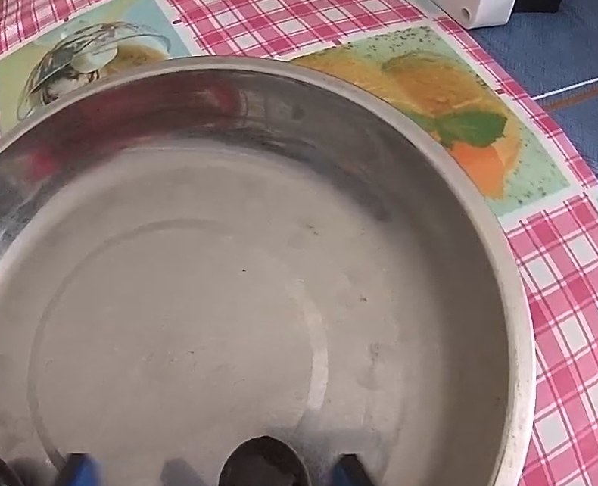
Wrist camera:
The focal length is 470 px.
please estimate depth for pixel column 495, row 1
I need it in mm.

215

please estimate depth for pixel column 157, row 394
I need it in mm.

151

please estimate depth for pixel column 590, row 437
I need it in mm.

136

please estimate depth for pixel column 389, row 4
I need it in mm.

244

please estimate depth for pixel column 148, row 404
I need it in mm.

149

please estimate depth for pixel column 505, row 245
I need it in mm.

135

